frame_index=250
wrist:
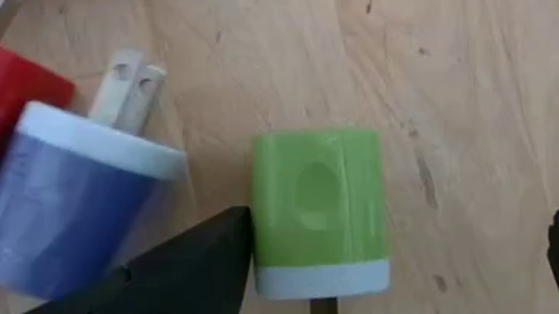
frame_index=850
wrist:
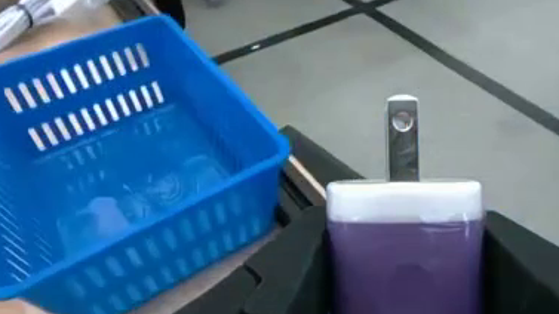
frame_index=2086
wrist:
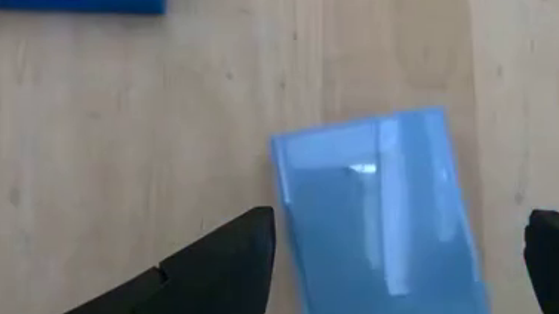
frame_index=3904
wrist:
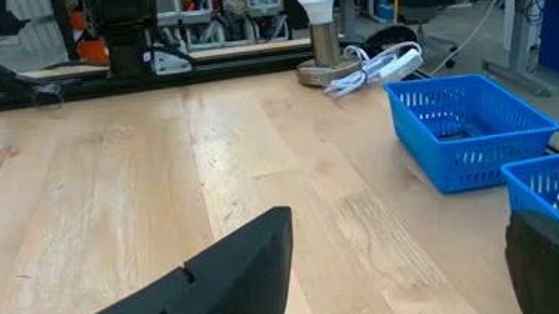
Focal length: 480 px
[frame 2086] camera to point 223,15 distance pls 14.1 centimeters.
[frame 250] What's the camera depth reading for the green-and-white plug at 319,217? 9.9 centimeters.
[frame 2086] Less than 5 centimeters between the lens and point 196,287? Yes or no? No.
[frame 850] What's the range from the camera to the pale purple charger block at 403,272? 8.0 centimeters.
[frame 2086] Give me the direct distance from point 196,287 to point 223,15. 9.3 centimeters.
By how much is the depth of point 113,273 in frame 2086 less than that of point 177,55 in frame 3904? 61.8 centimeters.
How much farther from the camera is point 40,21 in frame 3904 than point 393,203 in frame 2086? 241.6 centimeters.
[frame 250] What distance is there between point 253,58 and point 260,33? 0.7 centimeters.
